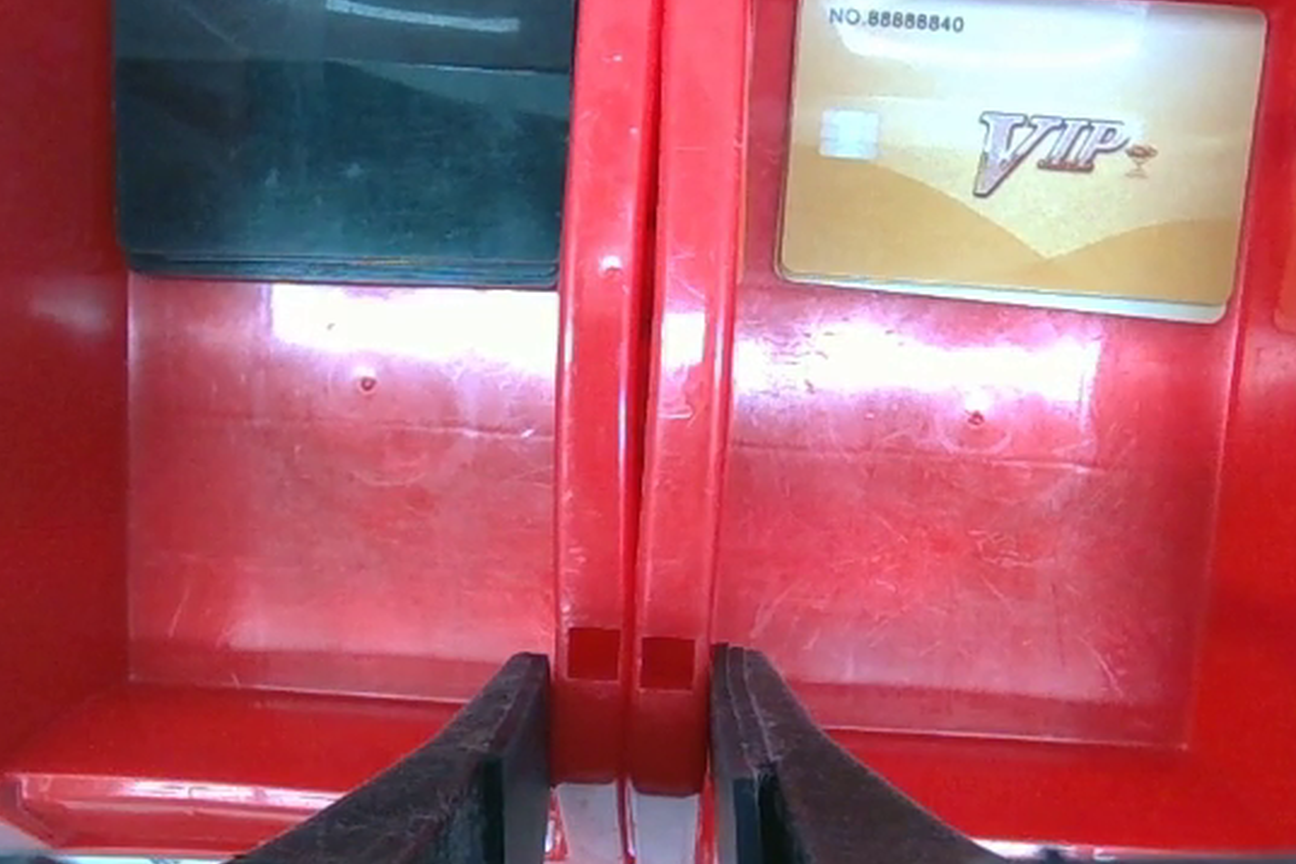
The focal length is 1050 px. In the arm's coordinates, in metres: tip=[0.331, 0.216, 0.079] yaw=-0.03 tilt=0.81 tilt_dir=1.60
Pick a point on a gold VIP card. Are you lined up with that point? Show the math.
Gold VIP card: at (1019, 124)
Going straight down, the gripper lands at: (635, 671)
Error right in the image ~ 0.066 m
Error up in the image ~ 0.092 m
Image right, in the arm's axes = (cos(yaw), sin(yaw)) = (cos(-0.03), sin(-0.03)) = (1.000, -0.030)
Image up, in the arm's axes = (-sin(yaw), cos(yaw)) = (0.030, 1.000)
Move = error right * image right + error up * image up = 0.066 * (1.000, -0.030) + 0.092 * (0.030, 1.000) = (0.069, 0.090) m
Target = tip + move = (0.331, 0.216) + (0.069, 0.090) = (0.400, 0.306) m
Length of the move = sqrt(0.069**2 + 0.090**2) = 0.113 m
Lined up (within 0.02 m)? 0.113 >= 0.02, so no
